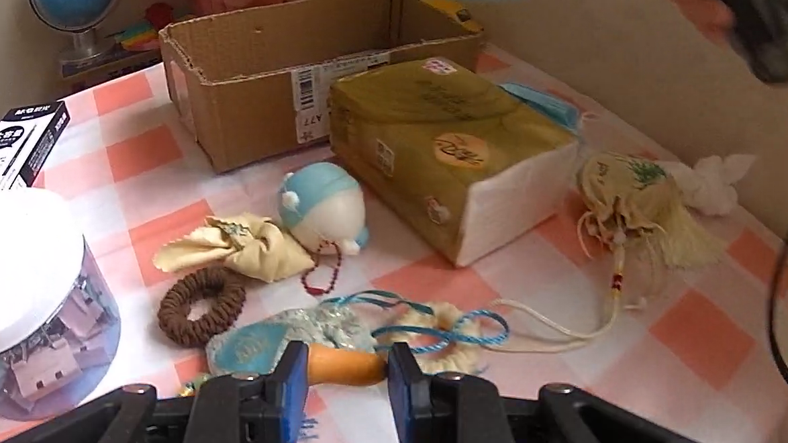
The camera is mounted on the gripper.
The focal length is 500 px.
- width of the tissue pack at <464, 160>? [metres] Roughly is fine.
- 0.15 metres.
- Estimate the camera's range to the tissue pack at <464, 160>. [metres] Roughly is fine.
- 0.25 metres.
- How far back from the lens is the cardboard box at <222, 94>? [metres] Roughly is fine.
- 0.29 metres.
